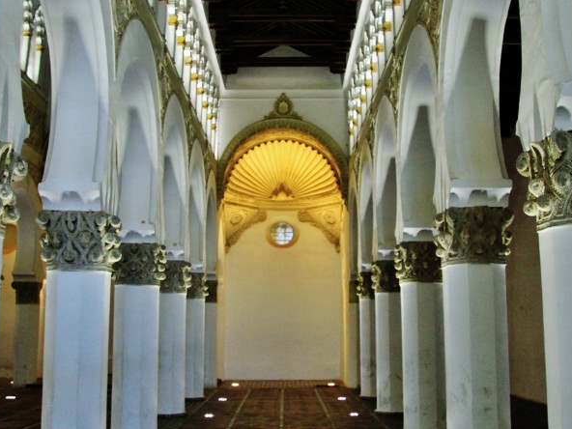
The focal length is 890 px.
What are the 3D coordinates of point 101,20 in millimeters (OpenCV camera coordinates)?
(-1723, -1813, 8275)

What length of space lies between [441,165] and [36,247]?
43.7 feet

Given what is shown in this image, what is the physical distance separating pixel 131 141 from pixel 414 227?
3732 millimetres

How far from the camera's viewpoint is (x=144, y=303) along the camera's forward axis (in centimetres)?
1129

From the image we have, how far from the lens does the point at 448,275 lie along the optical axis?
8449 mm

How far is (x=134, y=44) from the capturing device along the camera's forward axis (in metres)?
9.95

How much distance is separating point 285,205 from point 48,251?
16481mm

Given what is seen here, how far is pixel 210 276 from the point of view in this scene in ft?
67.8

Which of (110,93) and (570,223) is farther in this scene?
(110,93)

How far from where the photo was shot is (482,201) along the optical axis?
824 cm

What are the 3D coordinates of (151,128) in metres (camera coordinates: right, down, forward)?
(-1.70, -1.08, 11.22)

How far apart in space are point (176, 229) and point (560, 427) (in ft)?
30.8

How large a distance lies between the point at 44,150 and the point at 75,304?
406 inches

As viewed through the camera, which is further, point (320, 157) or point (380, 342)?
point (320, 157)

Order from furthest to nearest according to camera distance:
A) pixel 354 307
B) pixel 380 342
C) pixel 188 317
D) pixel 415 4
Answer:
pixel 354 307 > pixel 188 317 > pixel 380 342 > pixel 415 4

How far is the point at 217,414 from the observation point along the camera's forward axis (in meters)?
15.0

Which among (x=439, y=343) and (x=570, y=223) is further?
(x=439, y=343)

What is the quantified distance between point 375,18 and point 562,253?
9.75 m

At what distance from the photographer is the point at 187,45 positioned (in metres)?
14.9

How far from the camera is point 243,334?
24.2 meters

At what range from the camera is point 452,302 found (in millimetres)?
8359

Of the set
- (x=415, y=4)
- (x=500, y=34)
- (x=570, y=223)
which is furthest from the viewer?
(x=415, y=4)

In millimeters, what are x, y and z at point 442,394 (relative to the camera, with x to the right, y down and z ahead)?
(1983, 2285, 11376)
